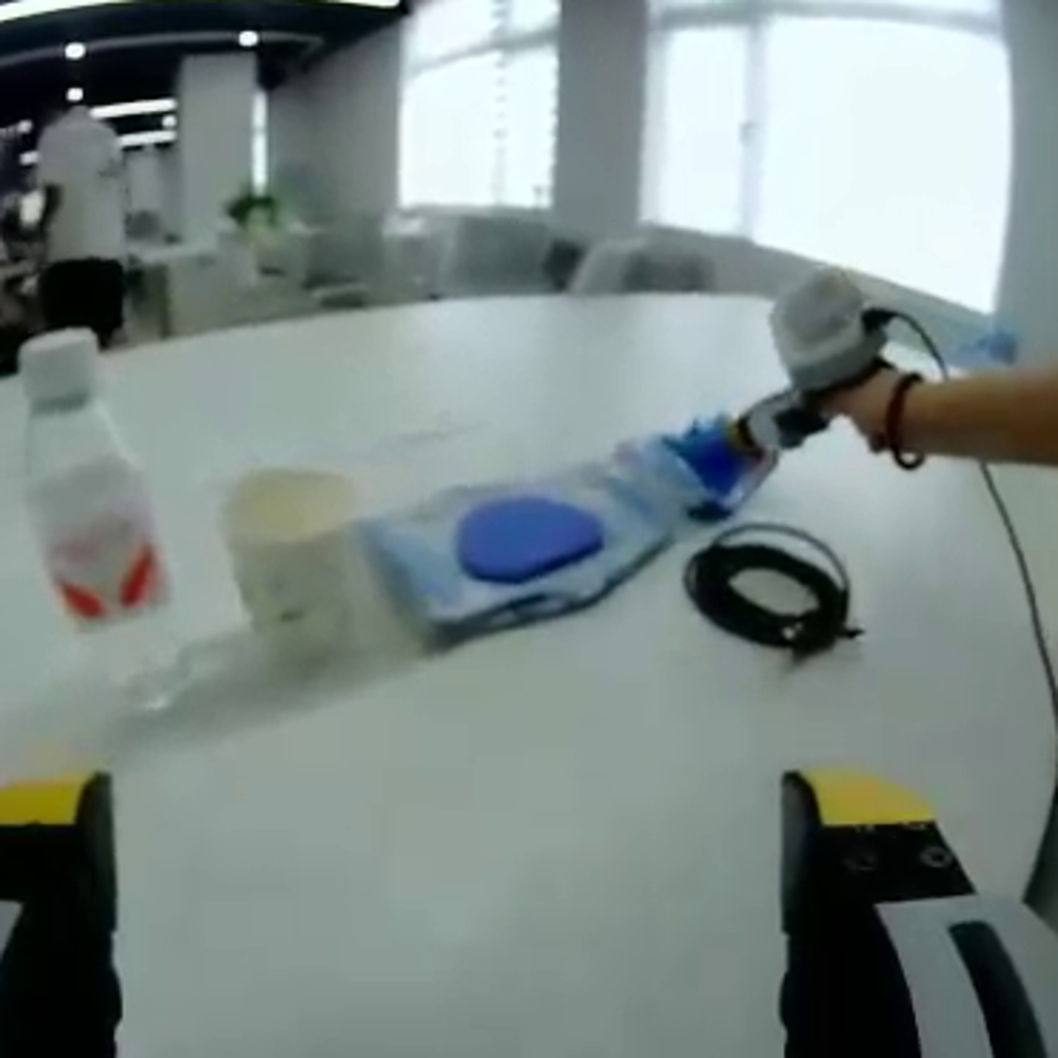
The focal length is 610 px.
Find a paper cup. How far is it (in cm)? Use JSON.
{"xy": [289, 537], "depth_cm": 26.3}
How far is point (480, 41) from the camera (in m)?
2.97
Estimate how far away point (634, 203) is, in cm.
255.7
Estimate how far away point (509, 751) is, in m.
0.25
